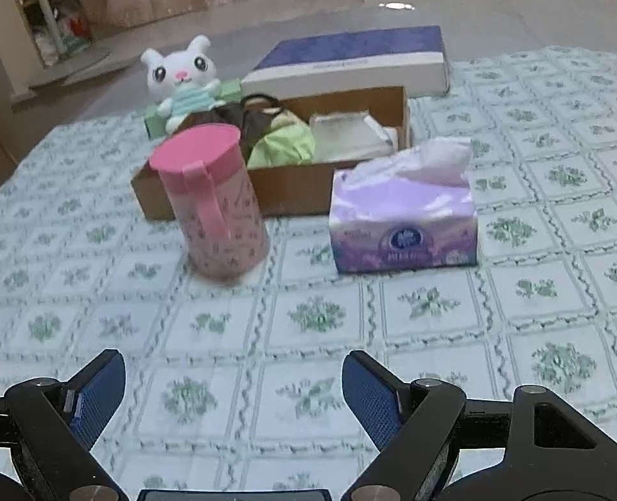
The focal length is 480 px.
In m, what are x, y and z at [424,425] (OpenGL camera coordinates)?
(0.023, -0.033, -0.086)

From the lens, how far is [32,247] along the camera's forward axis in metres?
0.609

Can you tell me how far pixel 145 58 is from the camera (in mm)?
783

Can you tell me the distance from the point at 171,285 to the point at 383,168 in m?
0.251

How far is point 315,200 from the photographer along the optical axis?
0.536 m

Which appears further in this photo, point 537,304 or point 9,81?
point 9,81

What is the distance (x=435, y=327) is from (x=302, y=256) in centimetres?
16.8

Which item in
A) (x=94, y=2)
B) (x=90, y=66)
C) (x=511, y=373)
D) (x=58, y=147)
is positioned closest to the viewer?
(x=511, y=373)

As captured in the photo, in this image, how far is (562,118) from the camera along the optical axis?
610 mm

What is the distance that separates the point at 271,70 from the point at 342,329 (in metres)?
0.582

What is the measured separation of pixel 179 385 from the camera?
38.7cm

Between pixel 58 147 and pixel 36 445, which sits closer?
pixel 36 445

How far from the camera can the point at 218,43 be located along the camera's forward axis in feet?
4.453

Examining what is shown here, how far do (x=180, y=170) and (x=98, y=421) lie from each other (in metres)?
0.334

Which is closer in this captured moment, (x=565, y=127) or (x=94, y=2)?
(x=565, y=127)

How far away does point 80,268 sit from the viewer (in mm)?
546

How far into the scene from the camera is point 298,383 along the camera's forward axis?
370mm

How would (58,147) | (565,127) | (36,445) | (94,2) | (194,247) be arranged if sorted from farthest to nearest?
(94,2), (58,147), (565,127), (194,247), (36,445)

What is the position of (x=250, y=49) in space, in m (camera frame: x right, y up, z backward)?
(-0.147, 0.547, -1.221)

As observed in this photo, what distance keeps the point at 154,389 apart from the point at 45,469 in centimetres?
34.7

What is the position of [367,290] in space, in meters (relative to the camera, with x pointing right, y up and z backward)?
(0.054, -0.037, -0.436)

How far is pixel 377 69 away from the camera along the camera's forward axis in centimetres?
74.0

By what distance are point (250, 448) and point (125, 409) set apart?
0.401 ft
